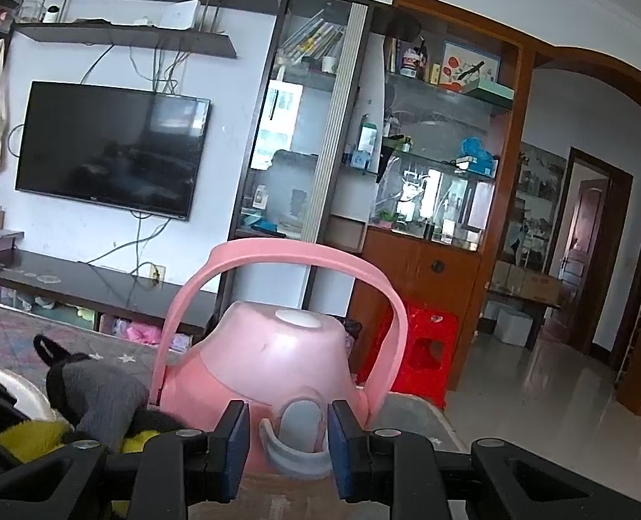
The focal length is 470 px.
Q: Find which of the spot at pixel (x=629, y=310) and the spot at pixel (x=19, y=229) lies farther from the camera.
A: the spot at pixel (x=629, y=310)
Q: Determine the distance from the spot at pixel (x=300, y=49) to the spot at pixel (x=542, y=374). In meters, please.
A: 2.88 m
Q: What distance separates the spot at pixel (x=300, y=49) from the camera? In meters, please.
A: 1.99 m
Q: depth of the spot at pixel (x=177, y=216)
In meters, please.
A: 2.31 m
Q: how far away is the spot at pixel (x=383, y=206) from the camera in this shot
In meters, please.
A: 2.55 m
